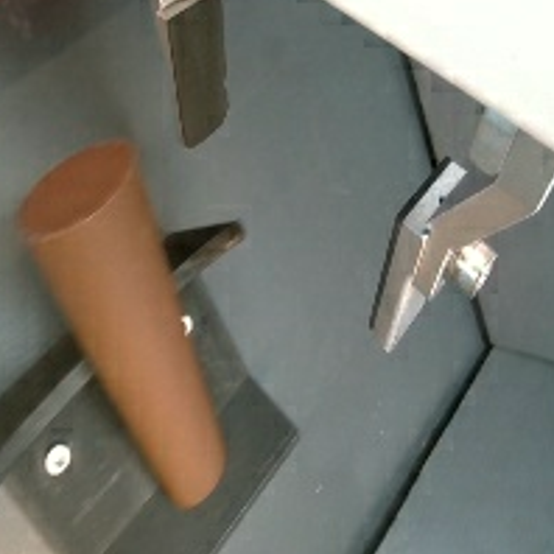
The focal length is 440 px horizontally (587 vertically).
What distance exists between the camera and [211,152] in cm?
25.1

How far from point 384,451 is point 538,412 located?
0.146 metres

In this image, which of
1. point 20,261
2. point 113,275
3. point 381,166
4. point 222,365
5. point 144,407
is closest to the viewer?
point 113,275

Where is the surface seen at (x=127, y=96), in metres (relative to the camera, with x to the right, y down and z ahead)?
(-0.077, -0.070, 0.225)

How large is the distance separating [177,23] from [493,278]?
0.332 meters

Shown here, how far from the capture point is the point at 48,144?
8.05 inches

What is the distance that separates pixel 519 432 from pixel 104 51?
1.219 ft

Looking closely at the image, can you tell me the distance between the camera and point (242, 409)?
249 mm

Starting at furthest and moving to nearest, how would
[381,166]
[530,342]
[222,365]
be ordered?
[530,342] > [381,166] > [222,365]

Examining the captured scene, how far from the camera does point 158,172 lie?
0.234 meters

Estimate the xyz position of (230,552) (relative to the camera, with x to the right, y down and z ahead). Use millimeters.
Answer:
(-28, 127, 262)

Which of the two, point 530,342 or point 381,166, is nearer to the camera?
point 381,166

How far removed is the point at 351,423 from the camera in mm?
315

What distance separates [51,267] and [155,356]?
4.5 cm

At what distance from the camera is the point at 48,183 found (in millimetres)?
120

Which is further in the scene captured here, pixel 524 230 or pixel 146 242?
pixel 524 230

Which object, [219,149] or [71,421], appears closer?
[71,421]

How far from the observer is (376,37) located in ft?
1.058

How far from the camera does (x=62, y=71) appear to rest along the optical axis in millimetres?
208

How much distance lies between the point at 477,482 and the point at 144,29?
13.27 inches

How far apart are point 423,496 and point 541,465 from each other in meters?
0.103

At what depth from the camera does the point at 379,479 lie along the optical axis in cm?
33.3

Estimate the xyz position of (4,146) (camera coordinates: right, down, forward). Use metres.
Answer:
(-0.124, -0.044, 0.195)
